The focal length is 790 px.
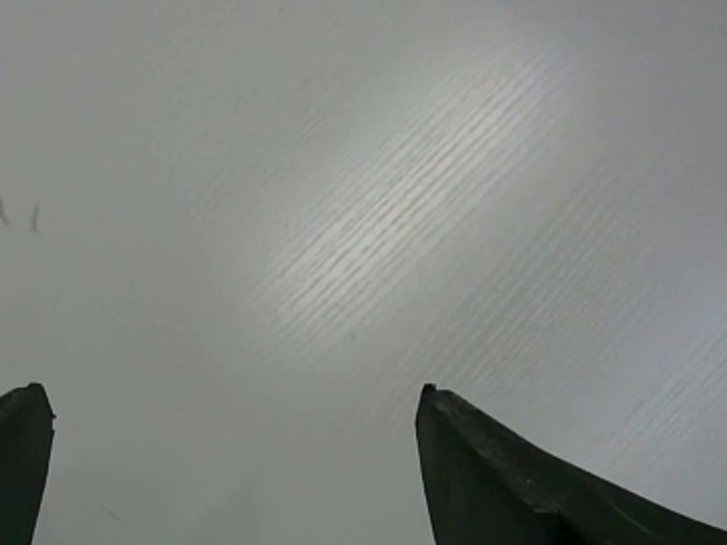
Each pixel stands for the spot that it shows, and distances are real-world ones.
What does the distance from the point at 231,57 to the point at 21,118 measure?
0.11 metres

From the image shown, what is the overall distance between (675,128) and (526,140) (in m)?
0.08

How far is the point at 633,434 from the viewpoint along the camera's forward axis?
1.293ft

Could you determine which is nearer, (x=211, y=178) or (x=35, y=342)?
(x=35, y=342)

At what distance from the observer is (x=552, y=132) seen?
0.41 m

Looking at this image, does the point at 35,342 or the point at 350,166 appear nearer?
the point at 35,342

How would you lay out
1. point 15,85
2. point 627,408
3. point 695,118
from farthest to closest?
point 695,118
point 627,408
point 15,85

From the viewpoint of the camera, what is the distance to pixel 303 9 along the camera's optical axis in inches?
15.66

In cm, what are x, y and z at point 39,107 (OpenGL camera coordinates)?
(-15.6, 8.0, -36.8)

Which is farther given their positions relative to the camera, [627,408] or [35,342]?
[627,408]

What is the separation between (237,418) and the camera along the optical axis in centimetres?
36.3

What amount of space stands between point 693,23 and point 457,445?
1.238ft

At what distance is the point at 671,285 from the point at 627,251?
1.09 inches

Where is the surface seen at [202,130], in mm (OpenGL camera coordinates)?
(-78, 69, -380)

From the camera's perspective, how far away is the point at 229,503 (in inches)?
14.04

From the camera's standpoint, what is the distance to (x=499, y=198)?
1.313ft

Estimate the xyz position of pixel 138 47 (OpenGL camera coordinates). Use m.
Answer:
(-0.110, 0.110, -0.381)

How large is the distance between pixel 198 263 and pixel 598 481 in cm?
29.3

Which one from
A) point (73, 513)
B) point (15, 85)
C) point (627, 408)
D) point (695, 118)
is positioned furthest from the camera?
point (695, 118)

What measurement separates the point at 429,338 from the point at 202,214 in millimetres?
123

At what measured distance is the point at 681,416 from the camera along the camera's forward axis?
400 millimetres

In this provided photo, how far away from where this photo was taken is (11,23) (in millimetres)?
372

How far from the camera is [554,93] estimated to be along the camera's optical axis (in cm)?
41.3
